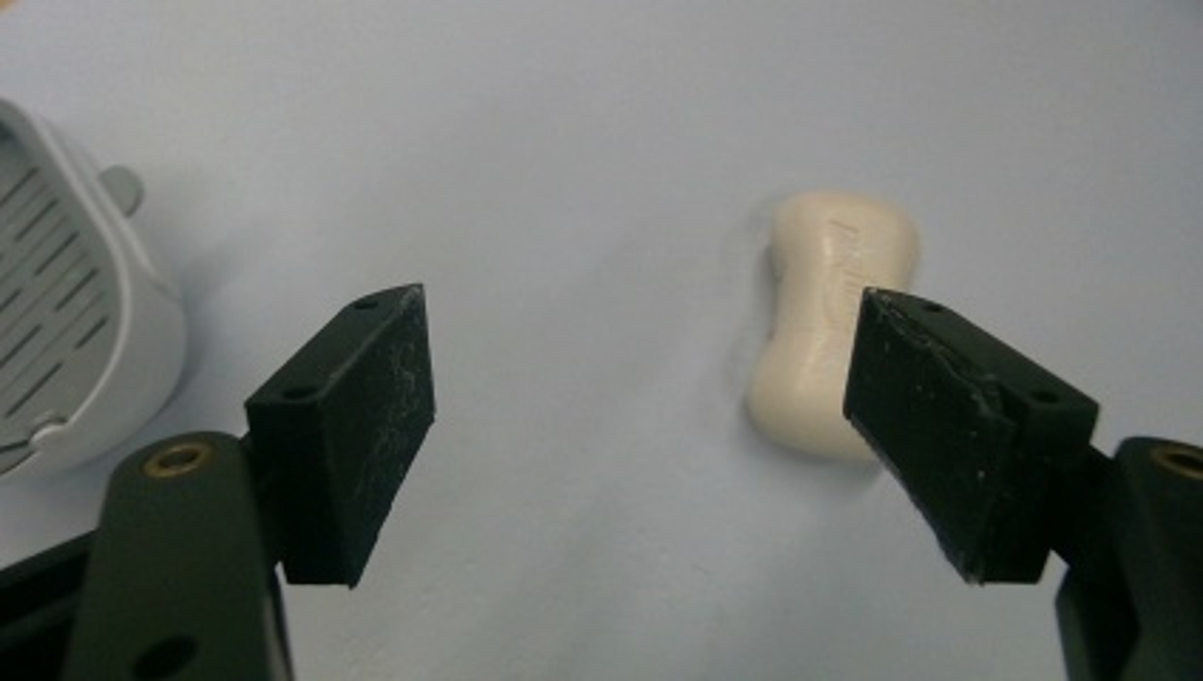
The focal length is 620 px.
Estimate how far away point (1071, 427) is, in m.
0.071
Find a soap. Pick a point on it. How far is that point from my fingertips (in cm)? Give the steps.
Where the fingertips would meet: at (628, 314), depth ≈ 10.8 cm
Soap: at (827, 319), depth ≈ 19.5 cm
Forward = object depth - fingertip depth = 19.5 - 10.8 = 8.7 cm
Right of the fingertips ≈ 6.6 cm
Down from the fingertips ≈ -0.2 cm
Total distance = √(forward² + right² + down²) = √(8.7² + 6.6² + (-0.2)²) = 10.9 cm
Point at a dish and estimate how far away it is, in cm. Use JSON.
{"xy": [63, 307], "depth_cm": 19.6}
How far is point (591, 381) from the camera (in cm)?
22.0
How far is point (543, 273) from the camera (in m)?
0.234
